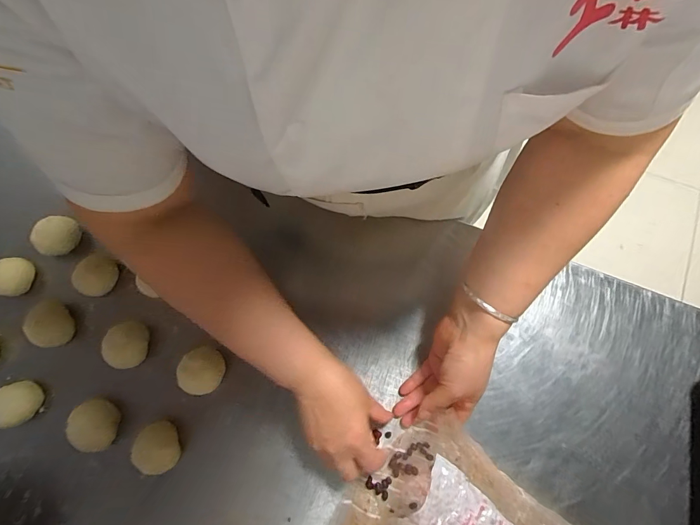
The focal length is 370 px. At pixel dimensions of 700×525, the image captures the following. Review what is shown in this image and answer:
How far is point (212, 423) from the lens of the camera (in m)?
0.451

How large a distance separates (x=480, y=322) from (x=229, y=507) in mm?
349

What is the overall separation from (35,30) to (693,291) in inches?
76.53

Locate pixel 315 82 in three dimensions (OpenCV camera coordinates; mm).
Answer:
(-19, -97, 197)

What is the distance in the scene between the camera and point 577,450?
17.08 inches

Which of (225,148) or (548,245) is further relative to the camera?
(548,245)

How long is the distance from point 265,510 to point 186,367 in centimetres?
18.9

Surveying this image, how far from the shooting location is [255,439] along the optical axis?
1.450ft

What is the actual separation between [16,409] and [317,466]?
0.370 metres

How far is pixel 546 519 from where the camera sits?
1.179ft

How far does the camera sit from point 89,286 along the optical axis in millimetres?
484

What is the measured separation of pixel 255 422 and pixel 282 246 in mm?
308

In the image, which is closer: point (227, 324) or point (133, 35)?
point (133, 35)

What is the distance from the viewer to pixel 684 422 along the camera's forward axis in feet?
1.446

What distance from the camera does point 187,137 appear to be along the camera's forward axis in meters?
0.231

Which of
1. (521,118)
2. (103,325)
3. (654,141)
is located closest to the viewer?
(521,118)

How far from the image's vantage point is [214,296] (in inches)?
13.53

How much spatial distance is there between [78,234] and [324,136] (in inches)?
19.61

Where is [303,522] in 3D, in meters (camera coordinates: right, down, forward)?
(-0.053, 0.296, 0.417)

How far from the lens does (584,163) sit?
1.007 feet

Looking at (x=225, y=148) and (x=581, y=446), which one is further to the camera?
(x=581, y=446)

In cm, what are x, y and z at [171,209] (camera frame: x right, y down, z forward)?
(-16.3, -4.8, 33.4)

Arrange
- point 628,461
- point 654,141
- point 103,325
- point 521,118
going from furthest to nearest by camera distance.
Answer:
1. point 103,325
2. point 628,461
3. point 654,141
4. point 521,118
